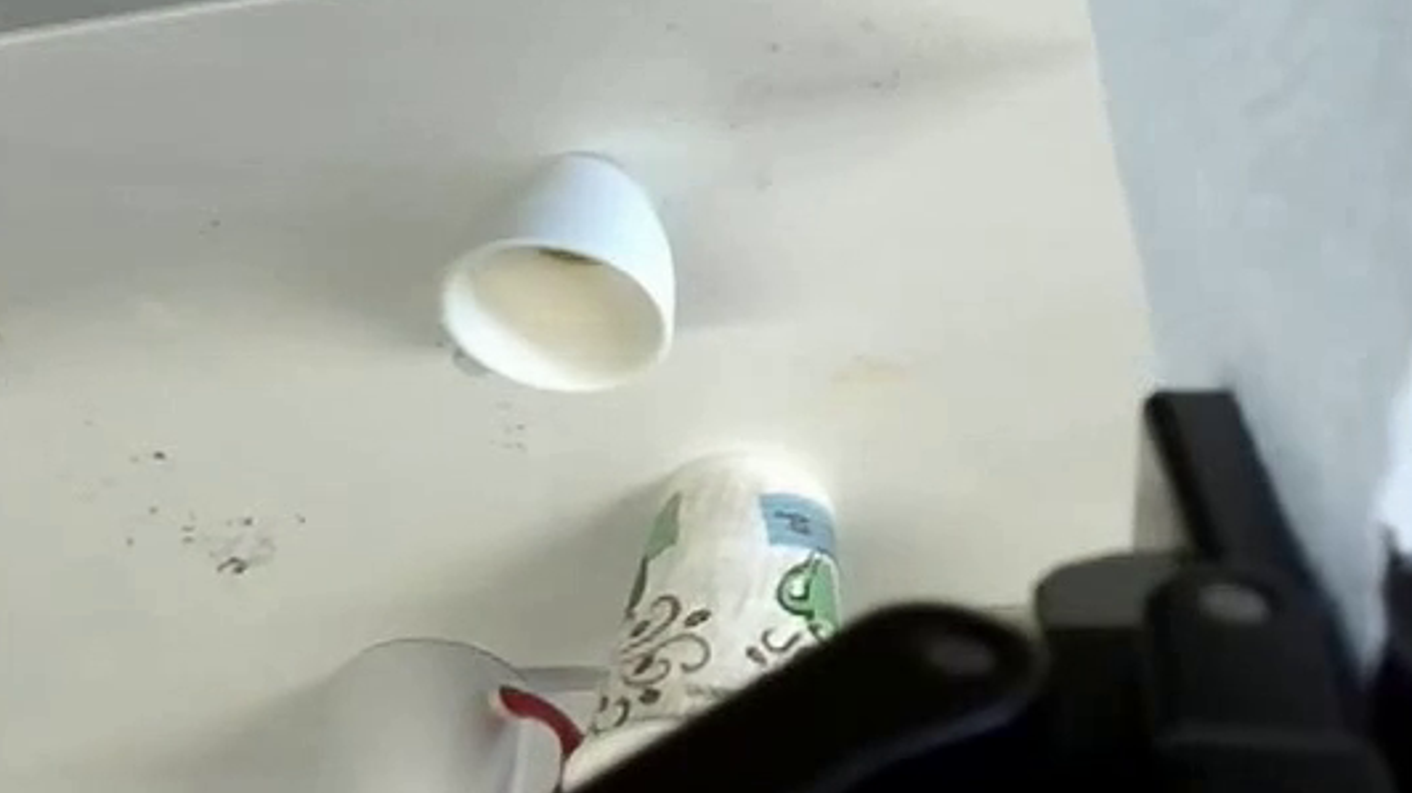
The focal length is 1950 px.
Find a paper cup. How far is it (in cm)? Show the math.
Pixel: (556, 290)
Endpoints: (492, 371), (655, 208)
Span in pixels = √((655 − 492)² + (371 − 208)²) = 231 px
Actual span ≈ 6.6 cm
Depth = focal length × actual span ÷ span in pixels = 1950 × 6.6 ÷ 231 = 55.7 cm
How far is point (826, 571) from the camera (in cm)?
64.1
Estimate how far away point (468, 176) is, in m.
0.563
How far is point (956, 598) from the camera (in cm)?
70.0
